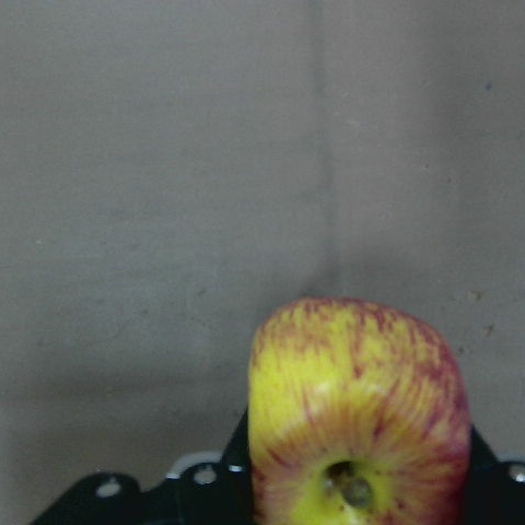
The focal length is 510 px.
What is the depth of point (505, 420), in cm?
16.9
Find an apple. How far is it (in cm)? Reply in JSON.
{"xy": [360, 421], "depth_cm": 11.7}
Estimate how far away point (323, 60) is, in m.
0.16
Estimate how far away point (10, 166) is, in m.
0.16
